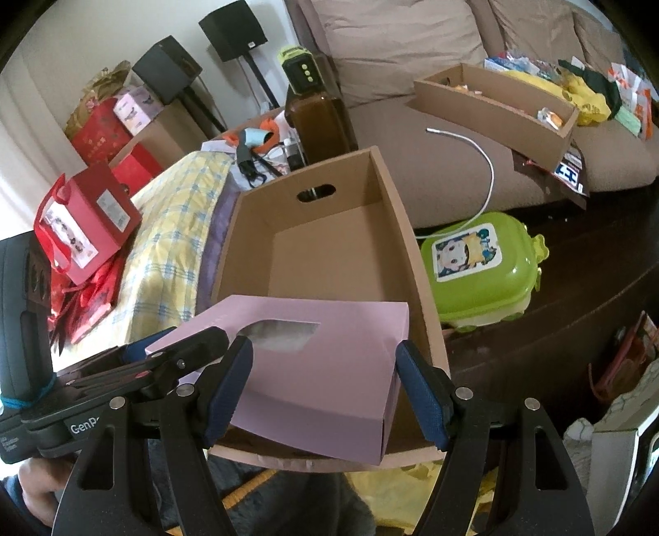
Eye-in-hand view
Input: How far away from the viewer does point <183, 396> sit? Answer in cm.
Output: The depth is 6.5 cm.
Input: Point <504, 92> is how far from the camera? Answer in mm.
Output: It's roughly 397 mm from the lens.
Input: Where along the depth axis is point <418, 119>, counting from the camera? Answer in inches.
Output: I'd estimate 19.2 in.
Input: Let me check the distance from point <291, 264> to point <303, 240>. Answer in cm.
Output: ~4.9 cm
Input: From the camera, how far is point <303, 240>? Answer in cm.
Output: Around 43.6 cm.
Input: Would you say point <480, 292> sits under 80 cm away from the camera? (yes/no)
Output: Yes
